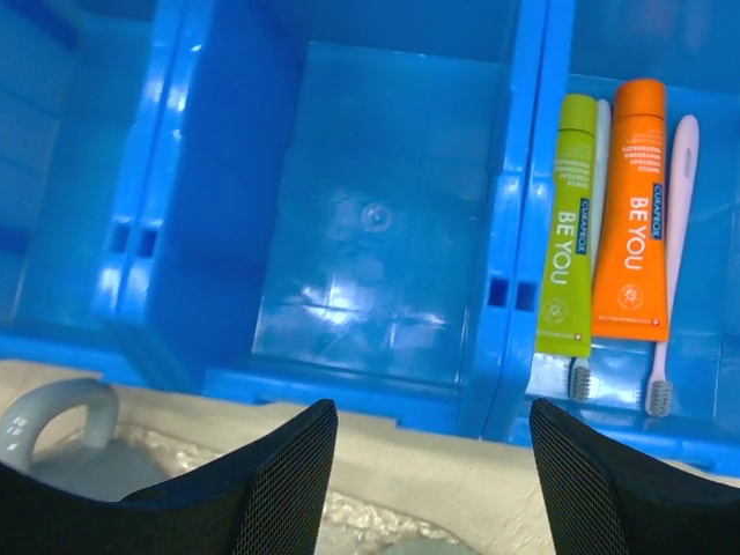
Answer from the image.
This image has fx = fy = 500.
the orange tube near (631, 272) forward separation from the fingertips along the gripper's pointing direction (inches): 5
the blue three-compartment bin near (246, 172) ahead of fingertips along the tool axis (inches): 6
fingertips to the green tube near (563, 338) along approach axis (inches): 4
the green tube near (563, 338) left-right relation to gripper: right
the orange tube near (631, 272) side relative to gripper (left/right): right
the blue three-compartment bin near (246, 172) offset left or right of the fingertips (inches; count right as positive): -4
